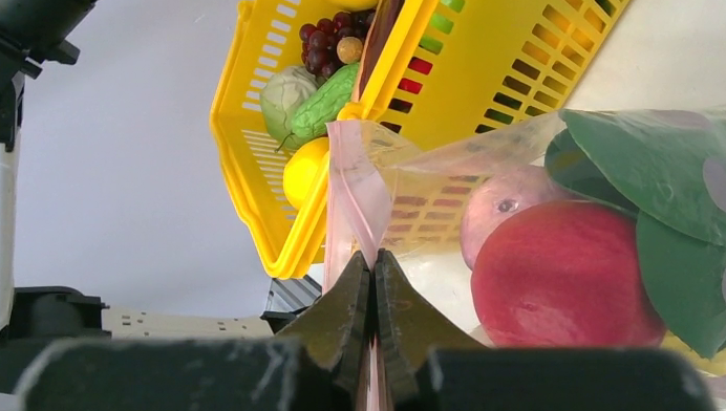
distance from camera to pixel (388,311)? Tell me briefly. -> In this image, the depth of pixel (388,311) is roughly 91 mm.
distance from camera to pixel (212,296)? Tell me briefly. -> In this image, the depth of pixel (212,296) is roughly 880 mm.
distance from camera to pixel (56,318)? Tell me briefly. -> In this image, the depth of pixel (56,318) is roughly 458 mm.
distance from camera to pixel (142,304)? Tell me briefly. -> In this image, the depth of pixel (142,304) is roughly 823 mm.
